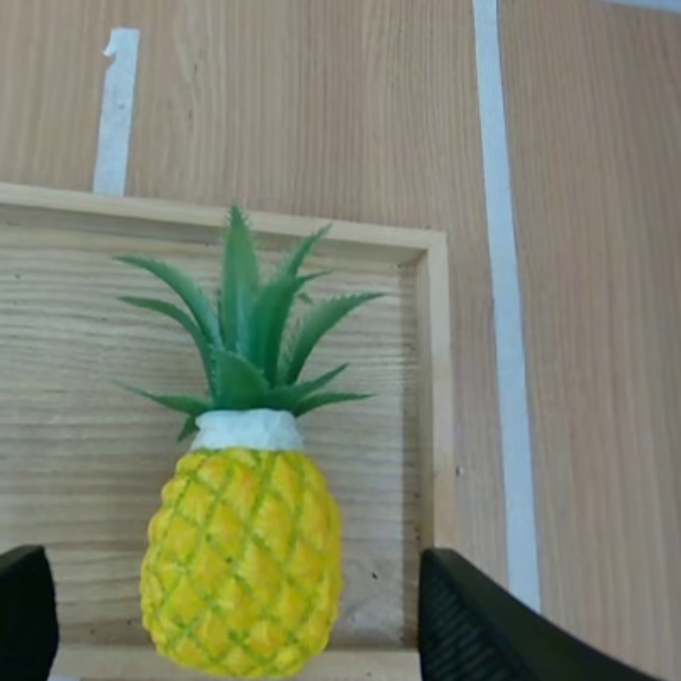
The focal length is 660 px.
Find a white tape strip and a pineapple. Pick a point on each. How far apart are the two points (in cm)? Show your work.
White tape strip: at (522, 564), depth: about 24.8 cm
Pineapple: at (241, 568), depth: about 16.8 cm
Offset in the image plane: about 10.0 cm
Depth offset = 24.8 - 16.8 = 8.0 cm
Straight-line distance = sqrt(offset in the image plane^2 + depth offset^2) = sqrt(10.0^2 + 8.0^2) = 12.8 cm
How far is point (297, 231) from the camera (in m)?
0.240
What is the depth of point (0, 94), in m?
0.258
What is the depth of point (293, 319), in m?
0.245
